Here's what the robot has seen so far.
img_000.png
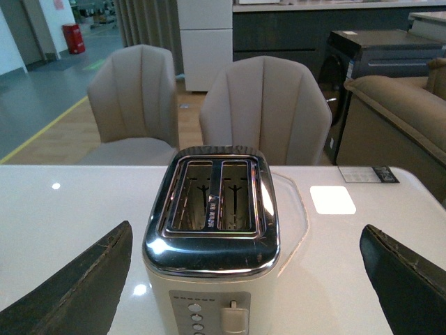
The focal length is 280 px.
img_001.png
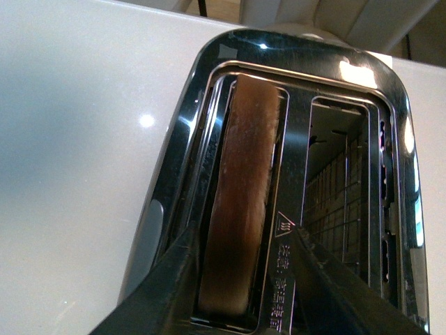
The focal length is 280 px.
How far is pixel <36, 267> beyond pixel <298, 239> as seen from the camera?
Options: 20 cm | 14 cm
20 cm
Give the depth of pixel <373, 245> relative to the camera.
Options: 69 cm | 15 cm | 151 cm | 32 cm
15 cm
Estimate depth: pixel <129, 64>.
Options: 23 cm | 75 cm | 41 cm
41 cm
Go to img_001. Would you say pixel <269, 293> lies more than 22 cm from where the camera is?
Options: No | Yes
No
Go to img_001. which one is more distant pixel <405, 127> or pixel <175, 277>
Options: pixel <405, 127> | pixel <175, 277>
pixel <405, 127>
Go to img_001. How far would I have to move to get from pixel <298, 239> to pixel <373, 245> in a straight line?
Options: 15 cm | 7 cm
7 cm
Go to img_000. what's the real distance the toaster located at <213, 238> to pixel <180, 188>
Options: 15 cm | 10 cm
10 cm
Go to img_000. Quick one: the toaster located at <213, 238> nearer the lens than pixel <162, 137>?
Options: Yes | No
Yes
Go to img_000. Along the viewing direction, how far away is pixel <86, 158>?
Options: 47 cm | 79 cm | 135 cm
135 cm
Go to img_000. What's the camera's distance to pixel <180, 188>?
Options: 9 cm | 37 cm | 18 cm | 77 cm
37 cm
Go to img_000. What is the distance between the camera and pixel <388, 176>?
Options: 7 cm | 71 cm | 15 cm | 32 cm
71 cm
